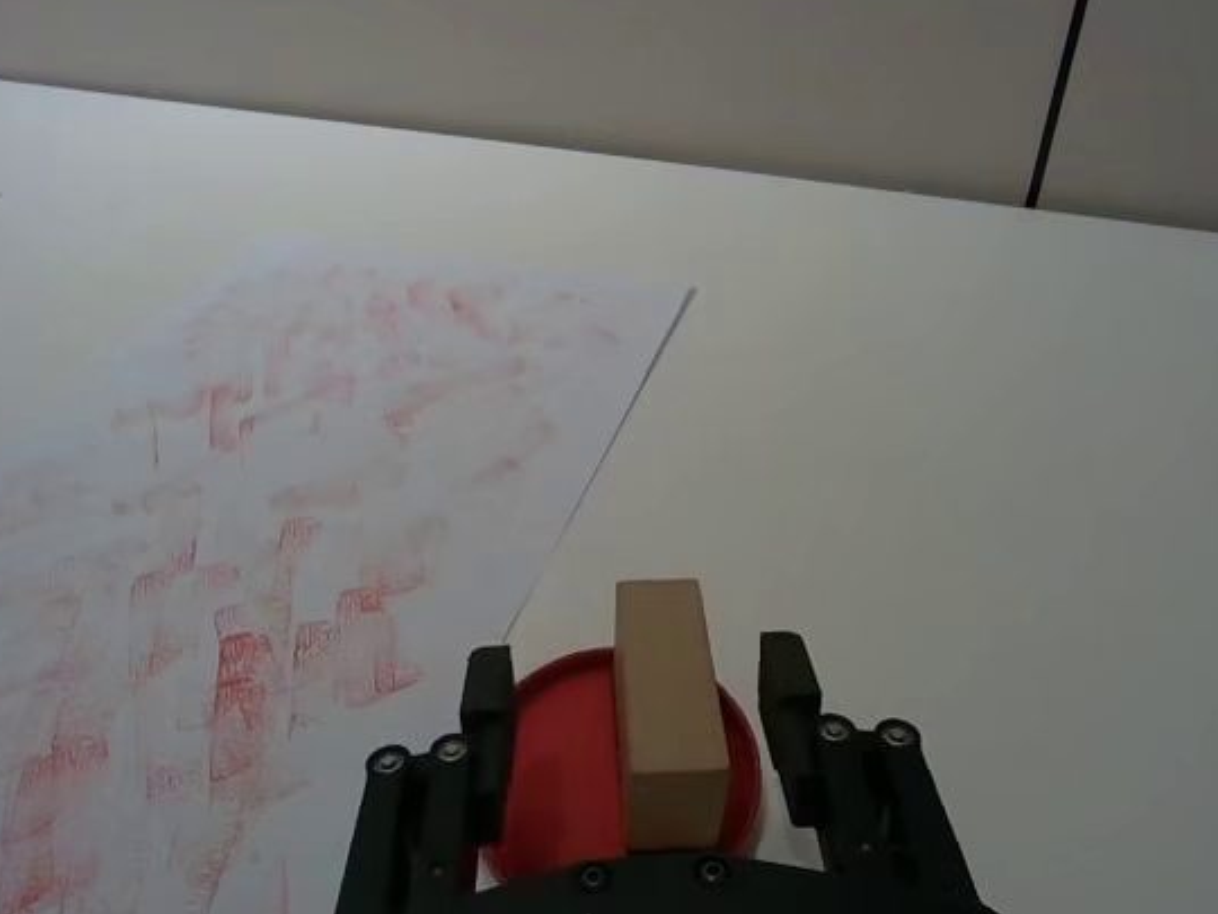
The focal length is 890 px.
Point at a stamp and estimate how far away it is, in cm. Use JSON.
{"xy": [668, 707], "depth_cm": 15.7}
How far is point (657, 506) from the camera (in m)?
0.269
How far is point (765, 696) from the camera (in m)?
0.162
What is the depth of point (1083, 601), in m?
0.234
